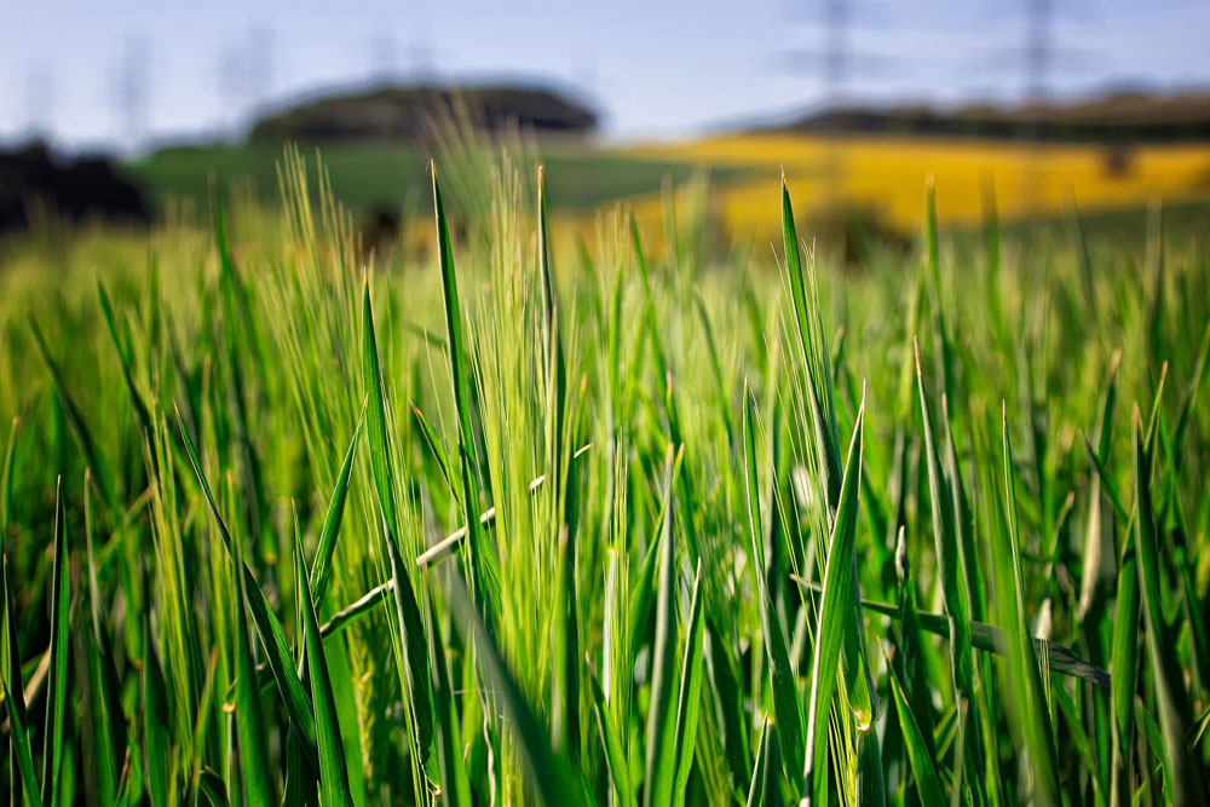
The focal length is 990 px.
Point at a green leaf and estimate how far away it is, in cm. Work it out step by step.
Position in the image: (395, 558)
Edge pixels: (366, 282), (431, 776)
Size in the image = √((431 − 366)² + (776 − 282)²) = 498 px
Actual size ≈ 21.0 cm
Distance from the camera = focal length × actual size ÷ size in the image = 990 × 21.0 ÷ 498 = 41.7 cm
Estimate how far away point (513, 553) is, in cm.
41.7
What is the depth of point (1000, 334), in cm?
45.0
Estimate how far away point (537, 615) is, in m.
0.419
